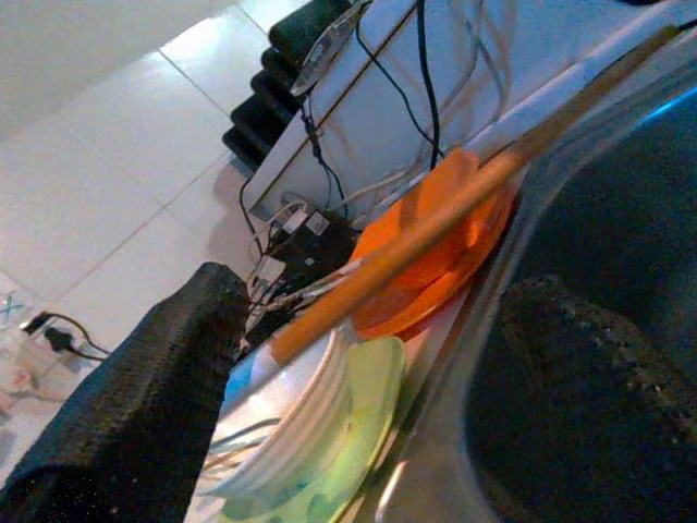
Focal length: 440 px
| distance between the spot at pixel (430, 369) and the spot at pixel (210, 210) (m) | 0.721 |
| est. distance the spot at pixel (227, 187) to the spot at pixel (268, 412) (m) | 0.668 |
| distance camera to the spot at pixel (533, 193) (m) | 0.398 |
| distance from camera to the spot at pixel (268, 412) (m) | 0.381 |
